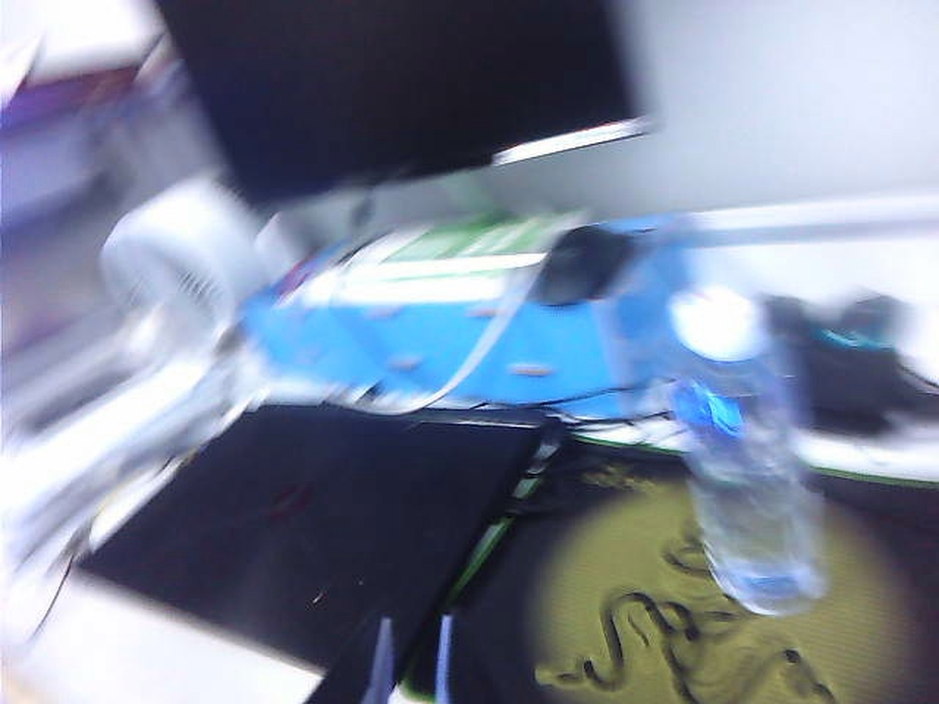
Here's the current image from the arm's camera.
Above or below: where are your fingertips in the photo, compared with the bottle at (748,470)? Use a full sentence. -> In the photo, the fingertips are below the bottle at (748,470).
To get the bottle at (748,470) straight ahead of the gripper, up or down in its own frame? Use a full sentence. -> In the tool frame, pointing straight at the bottle at (748,470) requires the gripper to move down.
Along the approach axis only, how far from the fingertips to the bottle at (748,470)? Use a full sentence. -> Ignoring sideways offset, the bottle at (748,470) is ahead of the fingertips along the tool axis by 193 millimeters.
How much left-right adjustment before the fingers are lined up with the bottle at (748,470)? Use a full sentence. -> The arm's lateral step to align the jaws with the bottle at (748,470) is 139 millimeters to the right.
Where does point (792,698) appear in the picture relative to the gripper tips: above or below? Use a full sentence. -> In the picture, point (792,698) is below the gripper tips.
